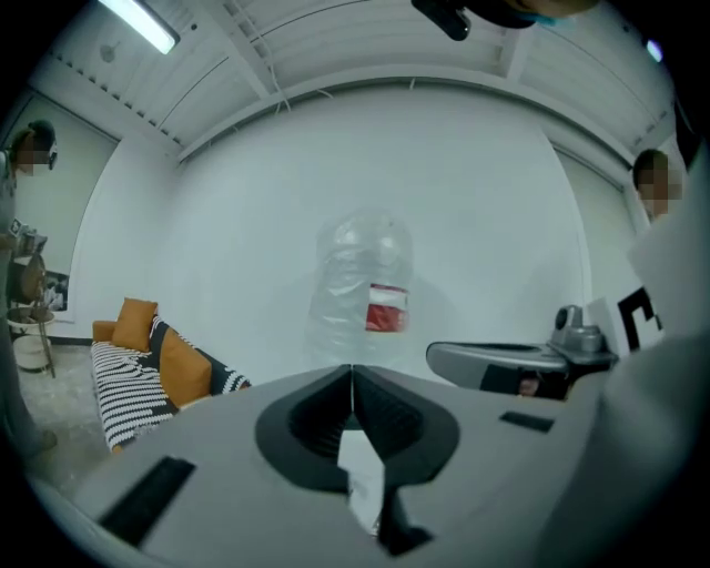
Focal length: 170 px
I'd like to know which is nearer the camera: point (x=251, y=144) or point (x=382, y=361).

Point (x=382, y=361).

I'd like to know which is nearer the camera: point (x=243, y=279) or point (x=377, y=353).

Point (x=377, y=353).

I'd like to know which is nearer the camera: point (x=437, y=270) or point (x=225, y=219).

Point (x=437, y=270).

